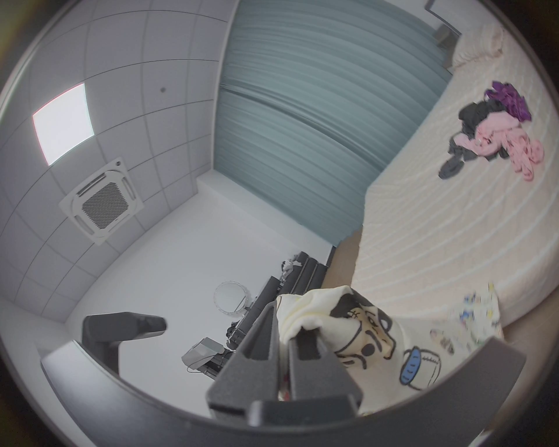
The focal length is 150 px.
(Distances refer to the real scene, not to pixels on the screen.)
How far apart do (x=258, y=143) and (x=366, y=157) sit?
4.991 feet

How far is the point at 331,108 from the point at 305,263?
2.158m

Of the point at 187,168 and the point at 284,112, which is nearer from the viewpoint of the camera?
the point at 284,112

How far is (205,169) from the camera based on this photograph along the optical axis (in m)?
2.778

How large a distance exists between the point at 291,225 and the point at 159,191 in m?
2.332

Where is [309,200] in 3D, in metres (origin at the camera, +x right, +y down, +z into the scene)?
(0.488, -0.380, 2.363)

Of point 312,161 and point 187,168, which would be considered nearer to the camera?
point 312,161

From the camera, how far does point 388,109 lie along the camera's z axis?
1.083 meters

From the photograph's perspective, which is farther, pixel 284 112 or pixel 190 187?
pixel 190 187

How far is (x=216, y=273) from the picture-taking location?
2.198 m

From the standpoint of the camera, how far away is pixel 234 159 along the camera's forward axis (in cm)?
251.8

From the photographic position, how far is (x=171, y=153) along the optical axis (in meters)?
1.837

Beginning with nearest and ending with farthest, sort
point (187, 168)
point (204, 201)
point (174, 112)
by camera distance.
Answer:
1. point (174, 112)
2. point (187, 168)
3. point (204, 201)

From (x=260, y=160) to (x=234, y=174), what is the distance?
0.738m

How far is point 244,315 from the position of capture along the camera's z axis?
197.9 cm

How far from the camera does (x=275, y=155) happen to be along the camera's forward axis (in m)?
2.118

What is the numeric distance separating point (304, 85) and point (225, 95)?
1245 mm

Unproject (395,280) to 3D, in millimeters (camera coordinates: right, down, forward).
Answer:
(478, 235, 501)

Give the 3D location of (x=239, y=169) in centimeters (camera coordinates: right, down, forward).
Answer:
(-72.7, -100.2, 262.4)

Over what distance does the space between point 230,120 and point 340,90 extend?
166.6 centimetres

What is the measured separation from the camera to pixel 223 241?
8.249 ft

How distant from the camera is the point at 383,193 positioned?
108.0 cm

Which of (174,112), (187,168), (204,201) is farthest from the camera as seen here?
(204,201)
